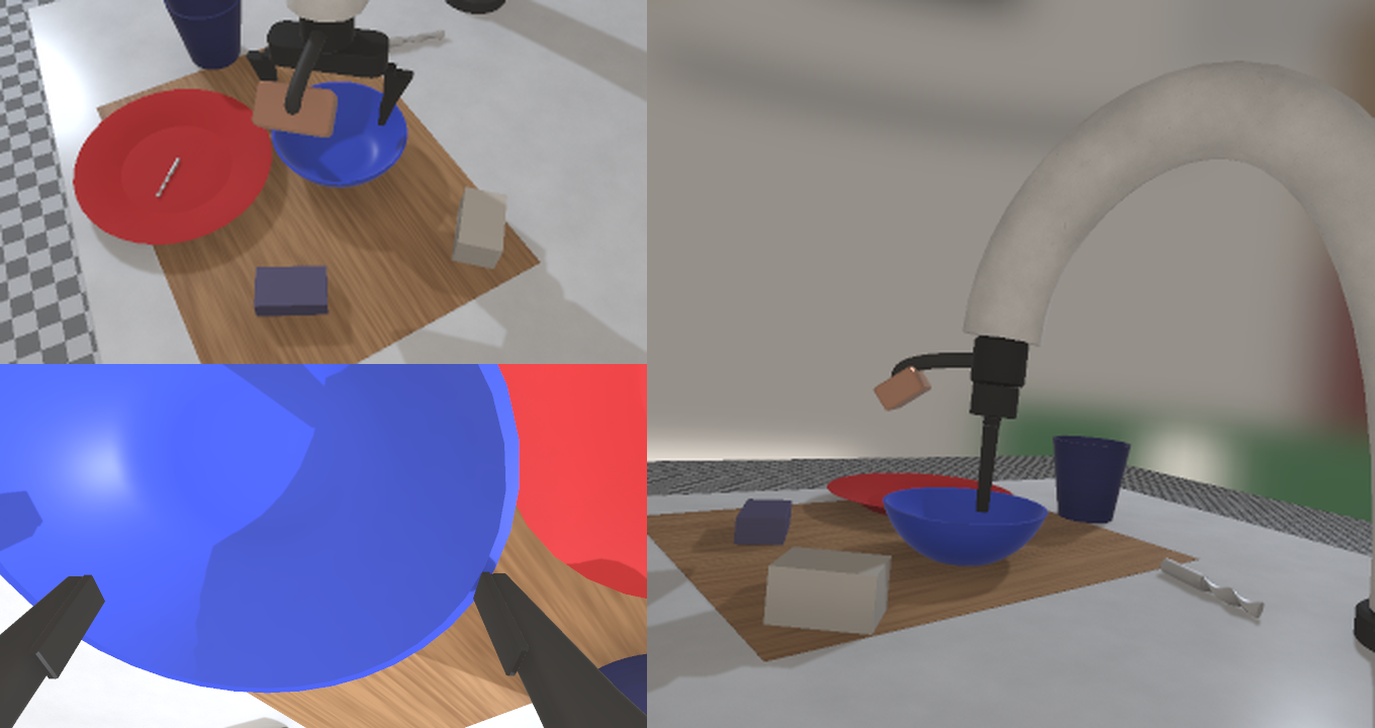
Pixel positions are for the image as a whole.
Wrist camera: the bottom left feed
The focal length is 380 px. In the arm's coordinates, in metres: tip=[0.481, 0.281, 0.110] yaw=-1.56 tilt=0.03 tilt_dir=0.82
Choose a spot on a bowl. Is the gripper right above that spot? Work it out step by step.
Bowl: pixel (258, 509)
Spot straight below the gripper: (299, 508)
Offset right in the picture ≈ -0.015 m
Offset up in the picture ≈ -0.001 m
Picture right, in the arm's axes = (cos(yaw), sin(yaw)) = (cos(-1.56), sin(-1.56)) = (0.011, -1.000)
Picture up, in the arm's axes = (-sin(yaw), cos(yaw)) = (1.000, 0.011)
Move = offset right × picture right + offset up × picture up = -0.015 × (0.011, -1.000) + (-0.001) × (1.000, 0.011) = (-0.001, 0.015) m
Target = tip + move = (0.481, 0.281) + (-0.001, 0.015) = (0.480, 0.296) m
Distance to move = √((-0.001)² + 0.015²) = 0.015 m
Lined up (within 0.02 m)? 0.015 < 0.02, so yes
